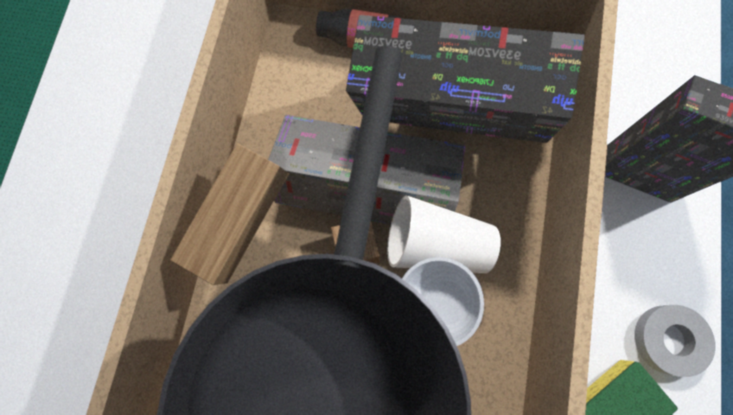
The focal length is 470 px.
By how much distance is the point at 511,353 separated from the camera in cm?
50.4

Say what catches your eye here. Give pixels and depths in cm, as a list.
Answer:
- block [230,216]: 43.0 cm
- box [678,143]: 43.3 cm

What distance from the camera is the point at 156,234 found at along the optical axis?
0.426 metres

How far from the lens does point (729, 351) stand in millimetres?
819

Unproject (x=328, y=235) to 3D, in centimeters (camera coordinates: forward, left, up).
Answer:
(54.1, 4.4, -3.2)

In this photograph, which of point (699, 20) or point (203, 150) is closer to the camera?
point (203, 150)

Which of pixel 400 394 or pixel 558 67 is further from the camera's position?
pixel 400 394

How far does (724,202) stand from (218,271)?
3.073 feet

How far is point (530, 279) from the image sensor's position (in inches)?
20.53

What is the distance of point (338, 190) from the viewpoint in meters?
0.482

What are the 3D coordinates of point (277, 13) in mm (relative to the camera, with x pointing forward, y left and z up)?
(614, 115, 252)

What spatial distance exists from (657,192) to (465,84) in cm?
28.8

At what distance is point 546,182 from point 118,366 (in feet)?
1.553

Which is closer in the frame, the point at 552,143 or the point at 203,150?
the point at 203,150

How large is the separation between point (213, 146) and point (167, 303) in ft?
0.558

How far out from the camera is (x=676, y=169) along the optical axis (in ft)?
1.554

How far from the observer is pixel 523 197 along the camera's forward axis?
0.544 m

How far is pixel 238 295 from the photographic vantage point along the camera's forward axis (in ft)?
1.121
